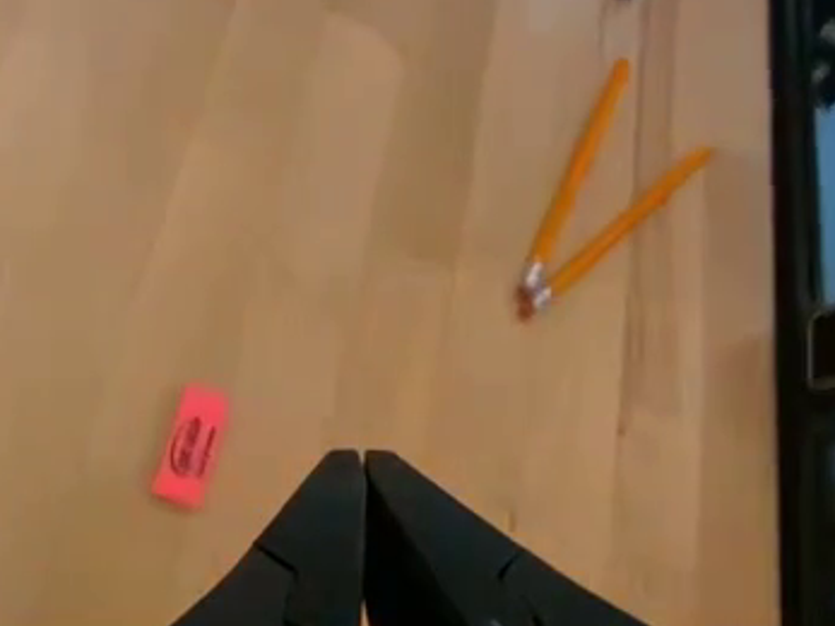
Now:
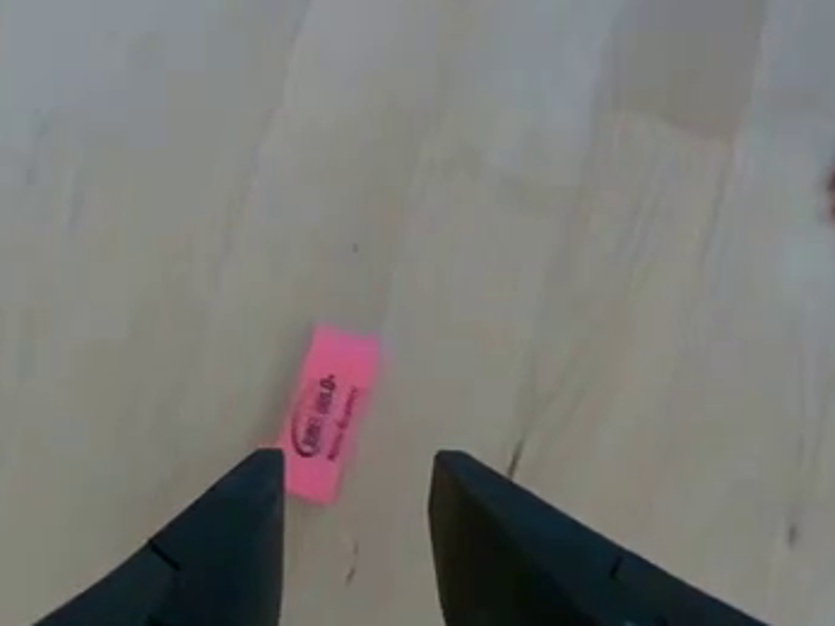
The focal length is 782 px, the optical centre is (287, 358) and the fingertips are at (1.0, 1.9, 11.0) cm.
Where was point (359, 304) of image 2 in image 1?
[216, 371]
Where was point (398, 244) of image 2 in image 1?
[241, 330]
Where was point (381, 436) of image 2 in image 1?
[233, 461]
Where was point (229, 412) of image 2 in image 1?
[122, 448]
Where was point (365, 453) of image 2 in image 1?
[223, 473]
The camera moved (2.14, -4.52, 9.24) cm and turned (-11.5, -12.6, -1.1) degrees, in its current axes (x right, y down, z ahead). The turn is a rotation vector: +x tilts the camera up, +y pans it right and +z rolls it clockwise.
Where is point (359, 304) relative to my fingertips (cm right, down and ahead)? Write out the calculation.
Match in image 1: (216, 371)
Lens distortion: small
Without the rotation = (216, 371) rotated by (11.5, 12.6, 1.1) degrees = (391, 212)
Parallax in y = 212 - 304 = -92 px
Pixels from centre = 212 - 358 = -146 px
Depth = (focal length * move down - pixels from centre * move ahead) / parallax = (782 * (-4.52) - (-146) * 9.24) / (-92) = (-3534.64 - (-1349.04)) / (-92) = -2185.6 / (-92) = 23.8 cm
Right of the camera = (x - centre x) * depth / focal length = (359 - 287) * 23.8 / 782 = 2.2 cm
Down from the camera = (y - centre y) * depth / focal length = (304 - 358) * 23.8 / 782 = -1.6 cm
From the fingertips = (right, down, depth) - fingertips = (2.2, -1.6, 23.8) - (1.0, 1.9, 11.0) = (1.2, -3.5, 12.8) cm
Would the fingertips close on that exact spot? no
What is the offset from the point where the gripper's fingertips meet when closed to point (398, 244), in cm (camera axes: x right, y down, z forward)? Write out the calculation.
Match in image 1: (241, 330)
Lens distortion: small
Without the rotation = (241, 330) rotated by (11.5, 12.6, 1.1) degrees = (418, 168)
Parallax in y = 168 - 244 = -76 px
Pixels from centre = 168 - 358 = -190 px
Depth = (focal length * move down - pixels from centre * move ahead) / parallax = (782 * (-4.52) - (-190) * 9.24) / (-76) = (-3534.64 - (-1755.6)) / (-76) = -1779.04 / (-76) = 23.4 cm
Right of the camera = (x - centre x) * depth / focal length = (398 - 287) * 23.4 / 782 = 3.3 cm
Down from the camera = (y - centre y) * depth / focal length = (244 - 358) * 23.4 / 782 = -3.4 cm
From the fingertips = (right, down, depth) - fingertips = (3.3, -3.4, 23.4) - (1.0, 1.9, 11.0) = (2.3, -5.3, 12.4) cm
Would the fingertips close on that exact spot? no
